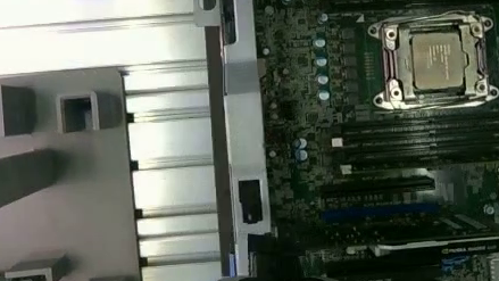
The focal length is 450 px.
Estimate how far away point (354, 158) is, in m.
0.353
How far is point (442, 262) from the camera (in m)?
0.344
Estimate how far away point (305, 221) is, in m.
0.353
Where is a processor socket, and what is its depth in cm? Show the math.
Location: (433, 60)
Edges: (383, 64), (485, 57)
Apparent size = √((485 − 383)² + (64 − 57)²) = 102 px
True size ≈ 8.3 cm
Distance = focal length × true size ÷ apparent size = 450 × 8.3 ÷ 102 = 36.6 cm
